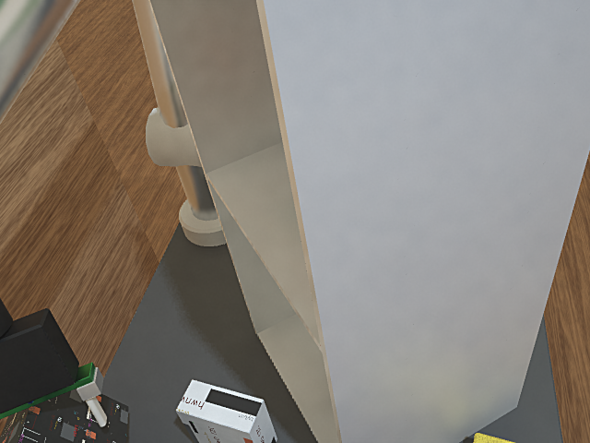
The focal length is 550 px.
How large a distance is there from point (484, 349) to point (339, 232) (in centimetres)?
23.0

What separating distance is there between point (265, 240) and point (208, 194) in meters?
0.346

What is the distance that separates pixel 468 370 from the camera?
0.449 metres

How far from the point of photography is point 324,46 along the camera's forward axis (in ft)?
0.682

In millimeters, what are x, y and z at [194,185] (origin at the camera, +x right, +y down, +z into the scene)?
(-135, -48, 734)

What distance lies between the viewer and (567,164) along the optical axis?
335 millimetres

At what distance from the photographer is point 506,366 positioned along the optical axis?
1.581 ft

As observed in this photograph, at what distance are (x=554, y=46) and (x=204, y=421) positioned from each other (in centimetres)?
42.0

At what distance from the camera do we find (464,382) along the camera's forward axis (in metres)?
0.459

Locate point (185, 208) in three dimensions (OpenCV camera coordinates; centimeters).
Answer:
(-16.1, -2.0, 80.5)

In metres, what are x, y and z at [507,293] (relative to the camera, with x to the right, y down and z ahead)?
(0.155, 0.052, 0.399)

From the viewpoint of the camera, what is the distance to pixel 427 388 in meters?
0.431

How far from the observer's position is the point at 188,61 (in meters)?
0.422

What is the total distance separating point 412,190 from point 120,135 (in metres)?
2.408

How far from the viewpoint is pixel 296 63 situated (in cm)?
20.6

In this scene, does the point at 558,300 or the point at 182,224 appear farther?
the point at 558,300

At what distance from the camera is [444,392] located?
45.3 centimetres

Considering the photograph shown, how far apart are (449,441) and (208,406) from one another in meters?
0.233

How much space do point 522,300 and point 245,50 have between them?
0.955 feet
